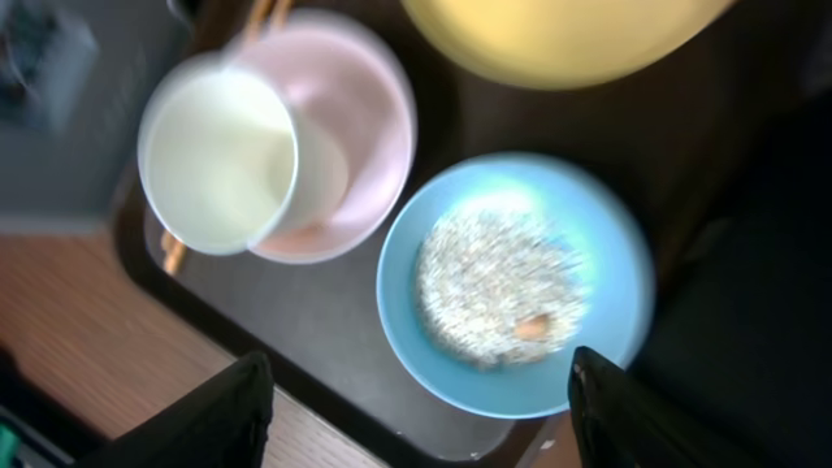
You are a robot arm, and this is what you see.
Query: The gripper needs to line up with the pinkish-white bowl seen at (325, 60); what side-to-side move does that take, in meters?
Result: Estimate: 0.045 m left.
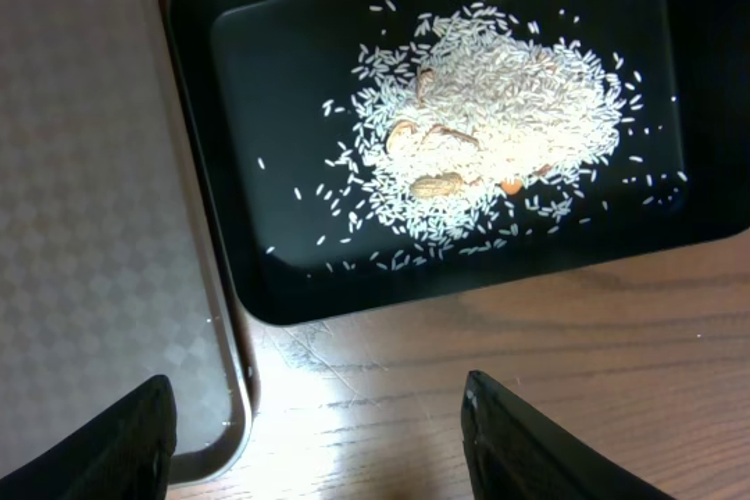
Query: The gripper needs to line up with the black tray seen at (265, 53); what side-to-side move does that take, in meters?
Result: Estimate: 0.026 m left.
